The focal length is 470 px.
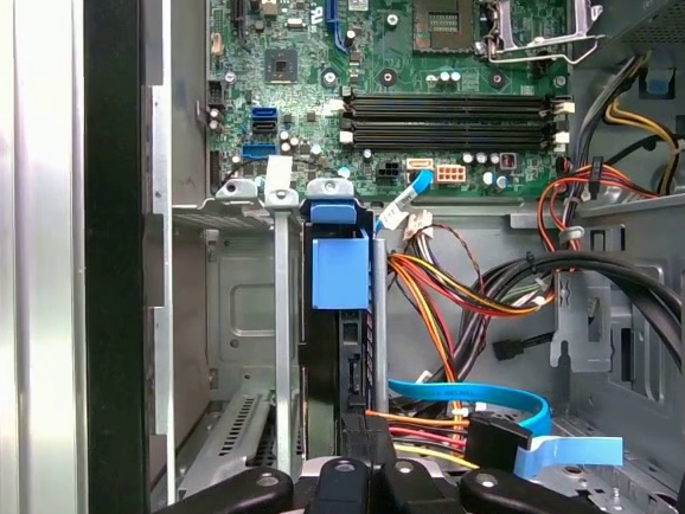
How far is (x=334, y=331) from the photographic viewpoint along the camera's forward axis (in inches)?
7.00

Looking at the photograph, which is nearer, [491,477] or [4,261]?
[491,477]

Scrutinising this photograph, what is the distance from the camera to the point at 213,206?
18.5 centimetres

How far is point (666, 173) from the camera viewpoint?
29.5 cm

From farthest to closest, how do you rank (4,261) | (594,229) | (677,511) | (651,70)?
1. (651,70)
2. (594,229)
3. (677,511)
4. (4,261)

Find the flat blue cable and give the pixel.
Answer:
[480, 394]

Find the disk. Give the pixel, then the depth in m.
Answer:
[340, 317], 0.178 m

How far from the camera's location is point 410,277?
0.871 feet

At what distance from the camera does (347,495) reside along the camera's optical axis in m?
0.099

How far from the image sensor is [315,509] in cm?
9.2

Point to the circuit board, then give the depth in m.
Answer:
[433,81], 0.316 m

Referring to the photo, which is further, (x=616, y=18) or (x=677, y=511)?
(x=616, y=18)

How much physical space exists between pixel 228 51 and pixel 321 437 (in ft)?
0.827

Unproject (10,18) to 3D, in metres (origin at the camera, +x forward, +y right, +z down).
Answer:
(0.151, -0.109, -0.079)

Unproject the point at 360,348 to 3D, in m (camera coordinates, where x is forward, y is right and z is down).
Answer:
(0.179, 0.007, 0.035)

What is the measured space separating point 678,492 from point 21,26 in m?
0.312

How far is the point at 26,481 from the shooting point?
0.152 m

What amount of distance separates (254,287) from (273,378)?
2.55 inches

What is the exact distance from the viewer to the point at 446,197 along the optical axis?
32.5cm

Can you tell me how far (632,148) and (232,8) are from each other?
29.2cm
